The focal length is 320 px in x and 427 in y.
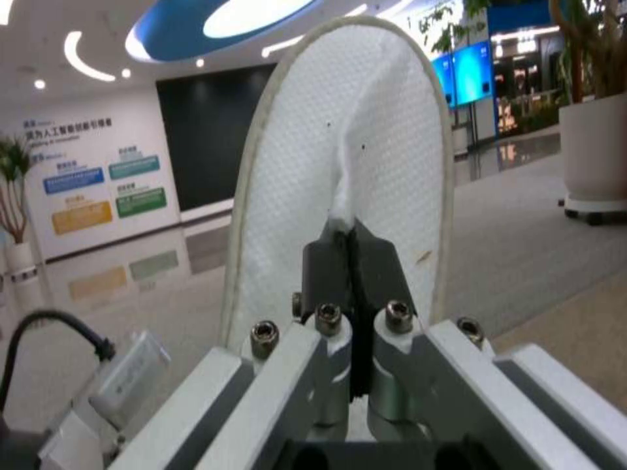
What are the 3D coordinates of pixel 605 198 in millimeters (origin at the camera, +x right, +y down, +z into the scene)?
(1431, -133, 1534)

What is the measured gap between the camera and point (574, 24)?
1571mm

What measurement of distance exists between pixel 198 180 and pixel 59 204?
8.320ft

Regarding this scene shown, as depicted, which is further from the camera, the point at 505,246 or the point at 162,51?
the point at 162,51

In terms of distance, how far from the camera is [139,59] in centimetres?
601.5

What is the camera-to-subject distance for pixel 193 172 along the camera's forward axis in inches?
259.90

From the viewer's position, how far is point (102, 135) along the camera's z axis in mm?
6241

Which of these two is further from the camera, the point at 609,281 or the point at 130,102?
the point at 130,102

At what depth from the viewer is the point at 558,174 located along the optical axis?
276.5 cm

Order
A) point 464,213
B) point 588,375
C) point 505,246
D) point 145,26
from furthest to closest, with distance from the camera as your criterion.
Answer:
point 145,26 > point 464,213 > point 505,246 > point 588,375

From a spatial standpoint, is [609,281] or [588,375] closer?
[588,375]

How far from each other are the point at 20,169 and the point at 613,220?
26.879ft

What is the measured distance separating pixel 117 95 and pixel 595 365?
7.752m

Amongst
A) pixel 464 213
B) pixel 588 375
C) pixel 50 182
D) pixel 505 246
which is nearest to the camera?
pixel 588 375

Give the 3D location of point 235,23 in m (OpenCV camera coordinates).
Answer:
(-1.364, -2.730, 5.410)

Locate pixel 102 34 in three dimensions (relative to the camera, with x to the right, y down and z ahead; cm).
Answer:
(-355.5, -251.5, 522.8)

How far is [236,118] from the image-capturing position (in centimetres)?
676.9

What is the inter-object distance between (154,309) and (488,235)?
216.1cm

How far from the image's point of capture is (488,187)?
3092 millimetres

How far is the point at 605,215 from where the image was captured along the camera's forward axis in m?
1.563

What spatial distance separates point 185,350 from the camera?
1421mm

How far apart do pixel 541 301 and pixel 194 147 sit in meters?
6.629

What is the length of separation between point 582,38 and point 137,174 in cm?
685.9
